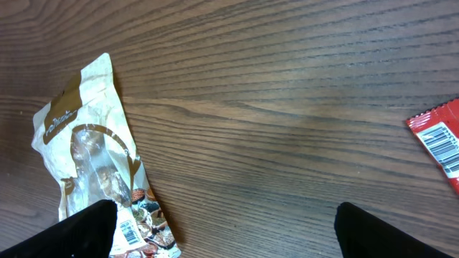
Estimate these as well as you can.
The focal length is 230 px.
> Which side of the barcode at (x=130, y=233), right or left in the image, would need padding to protect it from a sideways knock against the red packet at (x=434, y=125)?
A. left
B. right
B
> Suppose the barcode was accidentally set down in the red packet at (x=434, y=125)'s spot. To return it, should it go left or right in this view?
A. left
B. right
A
> When painting this scene from back to front, would the tan packet at (x=83, y=143) be painted after the red packet at (x=434, y=125)?
A. no
B. yes
A
> Splitting the photo down the middle, which half would be wrong to throw away if the tan packet at (x=83, y=143) is needed, left or right?
A. left
B. right
A
> A rope from the camera is just long enough to reach the barcode. Would it reach the red packet at (x=434, y=125) too?
A. yes
B. no
A
> From the camera's view, if the gripper moved a little leftward, would the space between it and the tan packet at (x=83, y=143) get smaller or larger?
A. smaller
B. larger
A
